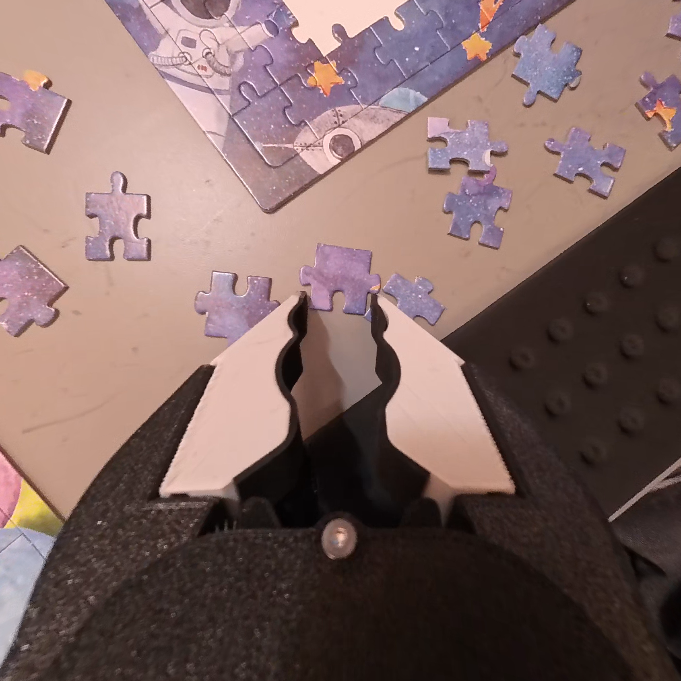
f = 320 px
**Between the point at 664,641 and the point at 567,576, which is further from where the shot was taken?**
the point at 664,641

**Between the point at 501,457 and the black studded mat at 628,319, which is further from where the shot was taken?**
the black studded mat at 628,319

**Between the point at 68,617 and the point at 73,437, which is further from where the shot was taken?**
the point at 73,437

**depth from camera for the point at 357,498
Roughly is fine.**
14 centimeters

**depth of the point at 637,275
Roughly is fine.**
14 centimeters

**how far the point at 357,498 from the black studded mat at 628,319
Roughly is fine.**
14 centimeters

